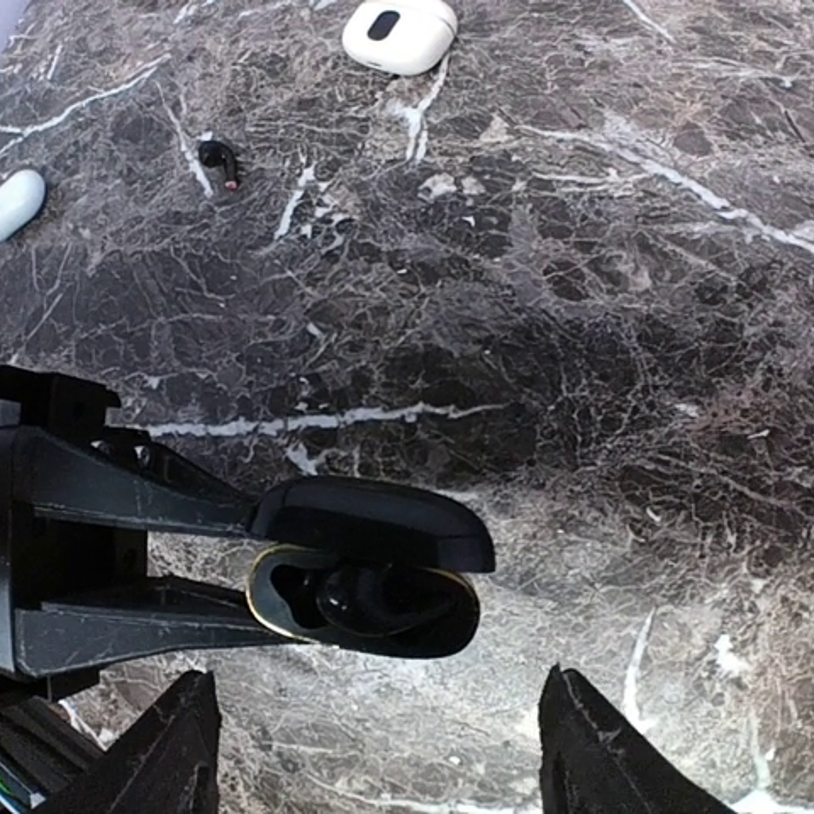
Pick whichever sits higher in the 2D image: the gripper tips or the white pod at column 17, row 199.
the white pod at column 17, row 199
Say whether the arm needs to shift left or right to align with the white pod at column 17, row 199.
left
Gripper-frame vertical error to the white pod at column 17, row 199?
7.5 centimeters up
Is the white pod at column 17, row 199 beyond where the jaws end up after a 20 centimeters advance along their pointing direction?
yep
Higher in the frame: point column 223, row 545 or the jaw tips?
point column 223, row 545
